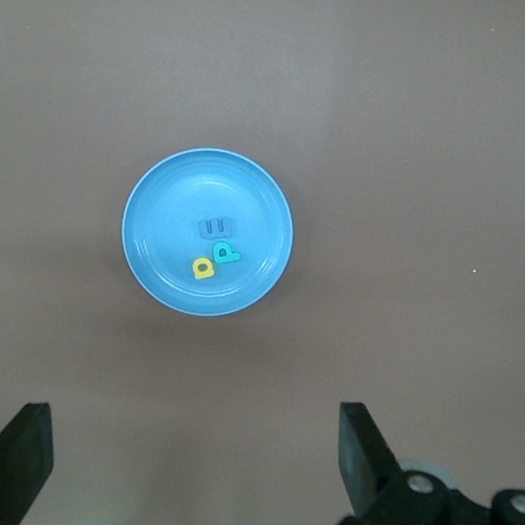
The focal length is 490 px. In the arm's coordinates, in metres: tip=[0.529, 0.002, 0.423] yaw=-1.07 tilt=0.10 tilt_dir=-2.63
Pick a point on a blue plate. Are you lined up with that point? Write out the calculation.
Blue plate: at (208, 228)
Where the gripper would land: (218, 213)
Error right in the picture ~ -0.014 m
Error up in the picture ~ -0.017 m
Picture right, in the arm's axes = (cos(yaw), sin(yaw)) = (cos(-1.07), sin(-1.07)) = (0.480, -0.877)
Picture up, in the arm's axes = (-sin(yaw), cos(yaw)) = (0.877, 0.480)
Move = error right * picture right + error up * picture up = -0.014 * (0.480, -0.877) + (-0.017) * (0.877, 0.480) = (-0.022, 0.004) m
New position = tip + move = (0.529, 0.002) + (-0.022, 0.004) = (0.507, 0.006) m
Distance to move = sqrt((-0.022)**2 + 0.004**2) = 0.022 m
Lined up (within 0.02 m)? 0.022 >= 0.02, so no
